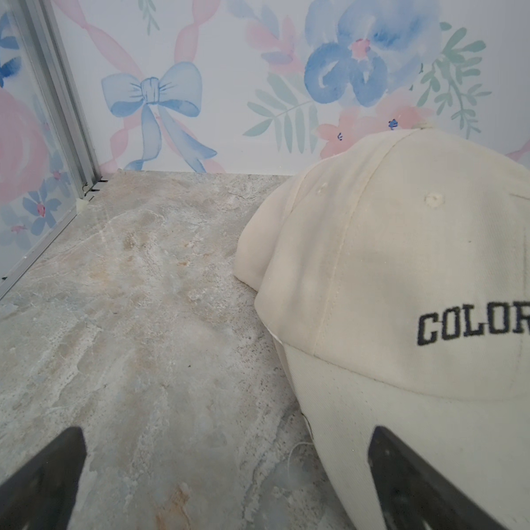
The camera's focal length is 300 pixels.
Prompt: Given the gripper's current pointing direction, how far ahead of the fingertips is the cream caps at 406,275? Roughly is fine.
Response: 7cm

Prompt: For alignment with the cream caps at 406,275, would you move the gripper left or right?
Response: right

